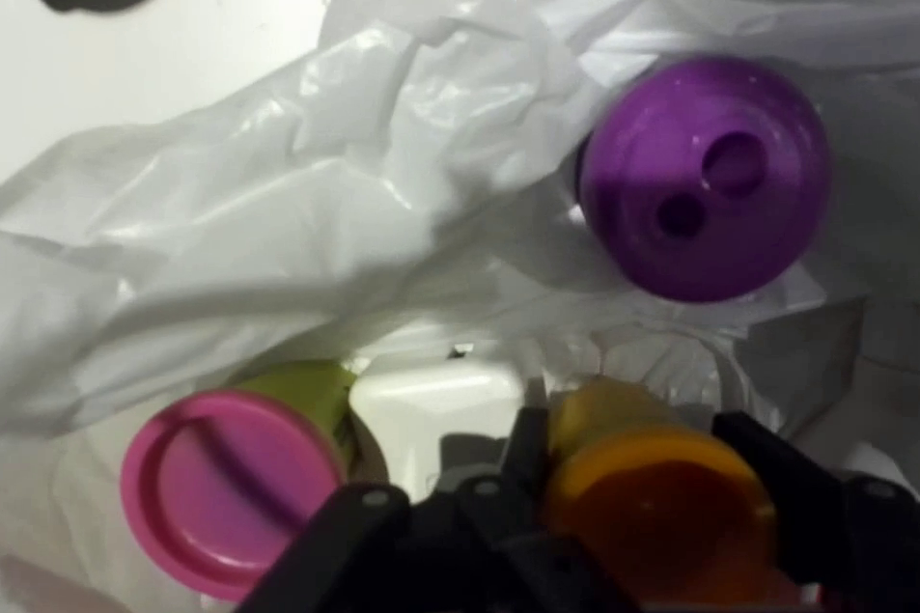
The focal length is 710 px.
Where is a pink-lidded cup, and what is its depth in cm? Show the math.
Pixel: (232, 489)
Edges: (151, 559), (323, 362)
Span in the image = sqrt((323 - 151)^2 + (559 - 362)^2) = 262 px
Actual span: about 6.0 cm
Depth = focal length * actual span / span in the image = 710 * 6.0 / 262 = 16.3 cm
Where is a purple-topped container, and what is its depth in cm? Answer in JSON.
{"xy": [705, 178], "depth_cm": 12.8}
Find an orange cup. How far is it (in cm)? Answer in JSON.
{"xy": [655, 521], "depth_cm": 13.1}
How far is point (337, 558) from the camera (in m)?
0.10
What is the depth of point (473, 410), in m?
0.17
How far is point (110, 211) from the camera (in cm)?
13.3
